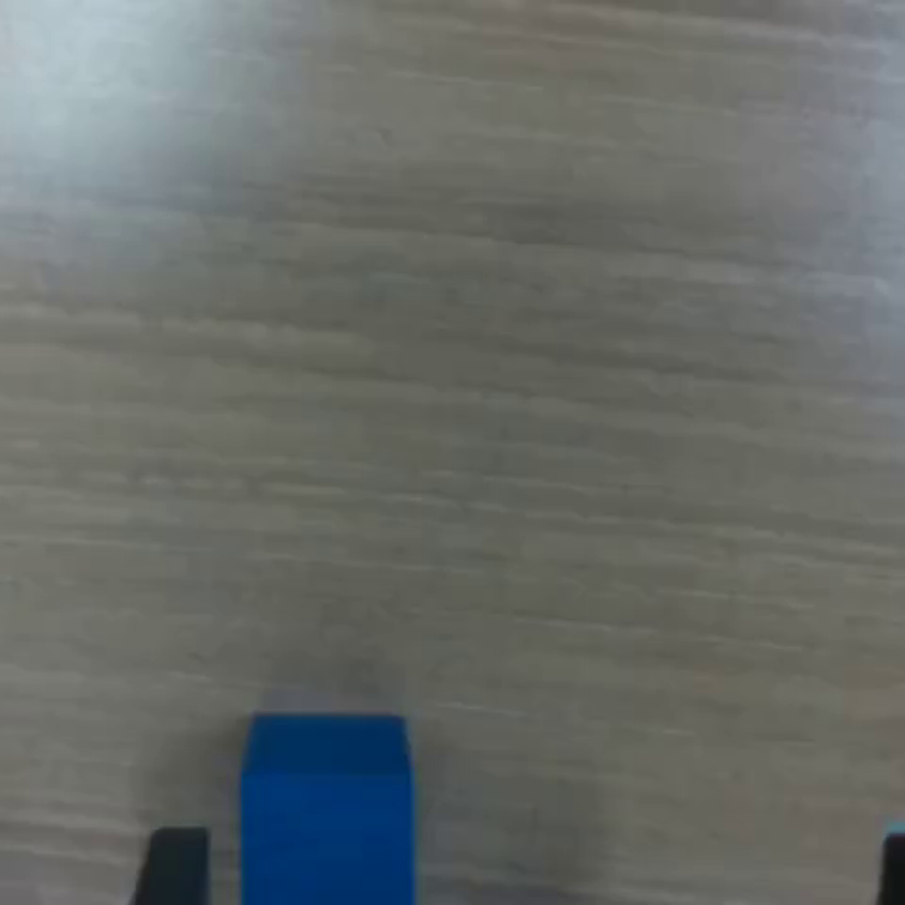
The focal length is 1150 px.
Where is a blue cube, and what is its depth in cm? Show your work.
Pixel: (329, 790)
Edge pixels: (242, 809), (413, 809)
Size in pixels = 413 − 242 = 171 px
Physical size ≈ 2.5 cm
Depth = focal length × physical size ÷ size in pixels = 1150 × 2.5 ÷ 171 = 16.8 cm
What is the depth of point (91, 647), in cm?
19.1
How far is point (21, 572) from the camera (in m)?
0.190
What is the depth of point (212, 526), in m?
0.189
